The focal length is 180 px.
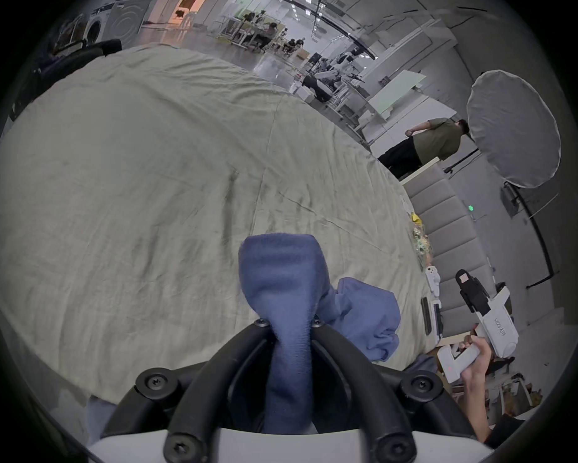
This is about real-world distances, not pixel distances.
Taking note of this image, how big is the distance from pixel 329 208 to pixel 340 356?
397mm

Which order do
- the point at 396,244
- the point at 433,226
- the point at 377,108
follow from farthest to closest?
the point at 377,108 > the point at 433,226 > the point at 396,244

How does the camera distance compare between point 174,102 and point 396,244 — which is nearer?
point 174,102

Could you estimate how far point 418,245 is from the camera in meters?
0.700

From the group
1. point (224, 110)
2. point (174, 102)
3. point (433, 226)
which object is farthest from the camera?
point (433, 226)

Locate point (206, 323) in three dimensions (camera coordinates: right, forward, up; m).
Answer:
(-0.102, 0.183, -0.112)

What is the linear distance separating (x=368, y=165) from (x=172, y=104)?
0.910 m

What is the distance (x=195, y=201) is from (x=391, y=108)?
13.729 feet

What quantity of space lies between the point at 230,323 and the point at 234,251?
10.1 centimetres

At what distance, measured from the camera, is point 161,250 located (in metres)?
0.189

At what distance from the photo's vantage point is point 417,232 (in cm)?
74.0

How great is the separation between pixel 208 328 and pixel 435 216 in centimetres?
125.4

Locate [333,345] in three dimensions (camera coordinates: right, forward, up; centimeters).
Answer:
(2.1, 7.1, -5.4)

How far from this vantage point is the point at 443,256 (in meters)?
0.759

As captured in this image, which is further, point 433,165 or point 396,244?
point 433,165

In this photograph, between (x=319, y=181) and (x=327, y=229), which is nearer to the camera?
(x=327, y=229)

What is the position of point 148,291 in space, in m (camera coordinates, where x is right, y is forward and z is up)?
(-0.168, 0.160, -0.071)

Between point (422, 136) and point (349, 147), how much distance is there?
170.4 cm

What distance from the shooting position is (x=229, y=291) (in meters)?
0.219

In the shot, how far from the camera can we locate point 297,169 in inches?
17.12

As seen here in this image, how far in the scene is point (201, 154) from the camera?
0.289 m

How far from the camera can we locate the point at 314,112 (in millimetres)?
820

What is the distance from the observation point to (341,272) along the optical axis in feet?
1.170
